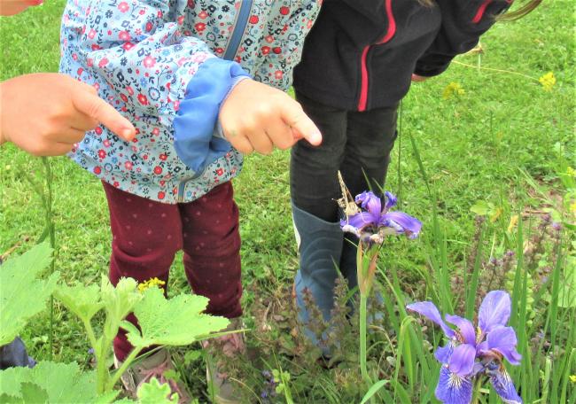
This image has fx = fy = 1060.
Operator: Could a parallel gripper set to 0.3 ft close around the dark trousers at (x=174, y=234)?
1) Yes 2) No
Robot: 2
